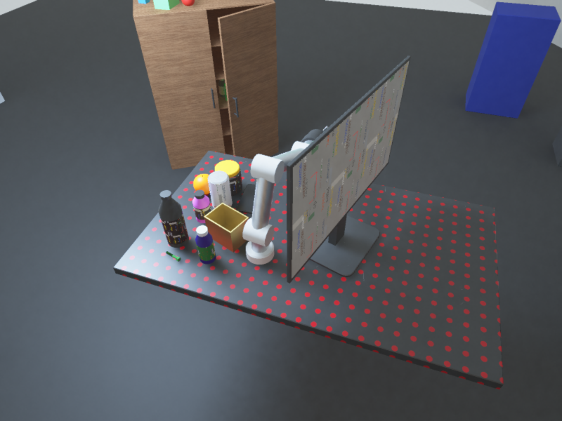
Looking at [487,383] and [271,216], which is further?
[271,216]

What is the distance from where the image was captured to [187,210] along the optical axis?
1341 millimetres

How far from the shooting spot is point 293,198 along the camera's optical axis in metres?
0.793

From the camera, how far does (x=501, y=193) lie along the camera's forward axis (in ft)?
7.810

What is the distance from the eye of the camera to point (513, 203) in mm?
2314

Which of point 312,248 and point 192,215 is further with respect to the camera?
point 192,215

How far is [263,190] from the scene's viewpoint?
1.057 m

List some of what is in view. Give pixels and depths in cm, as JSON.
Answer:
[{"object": "bottle", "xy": [201, 205], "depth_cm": 124.5}, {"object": "phone", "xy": [246, 199], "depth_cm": 136.3}, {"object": "can", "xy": [220, 189], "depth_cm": 126.7}, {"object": "bin", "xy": [228, 222], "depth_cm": 127.8}]

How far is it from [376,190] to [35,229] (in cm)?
187.3

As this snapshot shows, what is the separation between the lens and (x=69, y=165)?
263.1cm

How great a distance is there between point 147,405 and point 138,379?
0.112 meters

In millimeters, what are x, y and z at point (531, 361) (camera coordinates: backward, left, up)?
(-1636, -1016, -614)

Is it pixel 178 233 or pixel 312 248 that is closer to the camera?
pixel 312 248

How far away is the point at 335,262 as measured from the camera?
3.808ft

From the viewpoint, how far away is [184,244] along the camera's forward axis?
4.022ft

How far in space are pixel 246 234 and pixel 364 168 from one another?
0.371m

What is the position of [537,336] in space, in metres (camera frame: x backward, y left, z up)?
(-1.716, -1.089, -0.536)

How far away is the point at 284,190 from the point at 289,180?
25.84 inches
